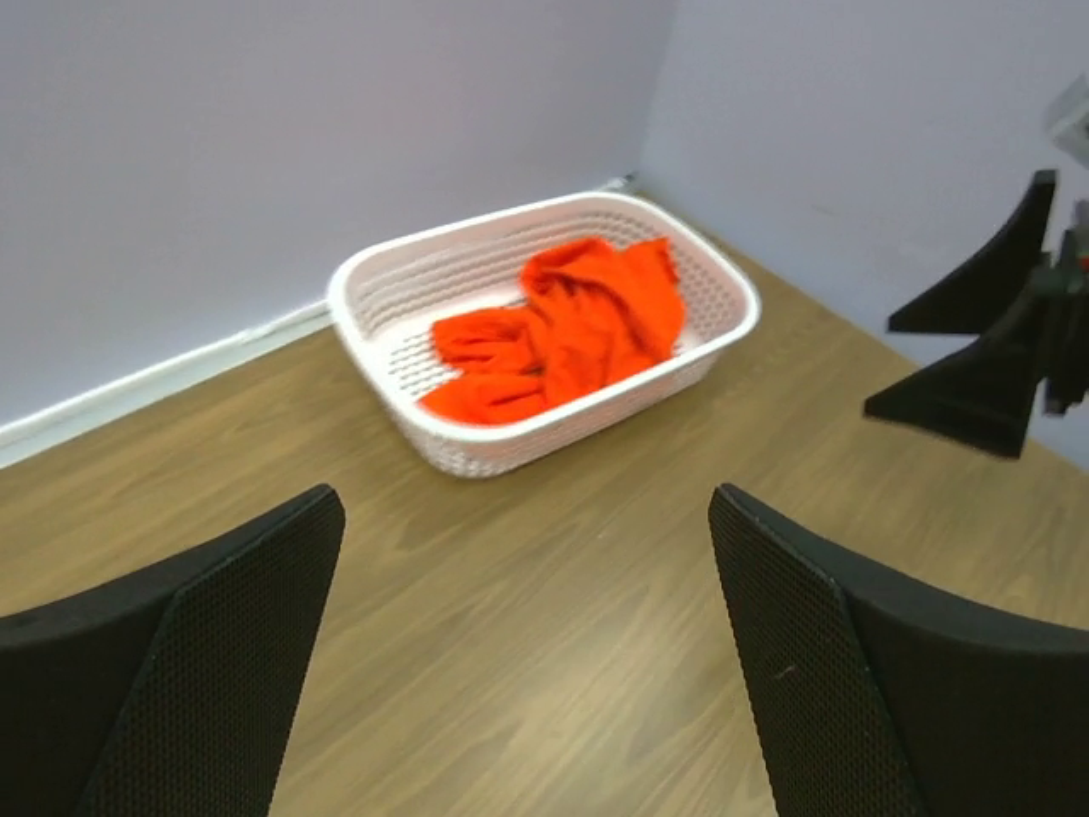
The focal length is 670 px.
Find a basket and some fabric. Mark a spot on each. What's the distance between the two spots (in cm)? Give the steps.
Basket: pixel (395, 288), depth: about 60.9 cm
Fabric: pixel (599, 319), depth: about 59.1 cm
Difference across the image: about 18.8 cm
Depth difference = 60.9 - 59.1 = 1.8 cm
Straight-line distance = sqrt(difference across the image^2 + depth difference^2) = sqrt(18.8^2 + 1.8^2) = 18.9 cm
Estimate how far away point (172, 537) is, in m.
0.472
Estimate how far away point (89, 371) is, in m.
0.537
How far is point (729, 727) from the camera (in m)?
0.439
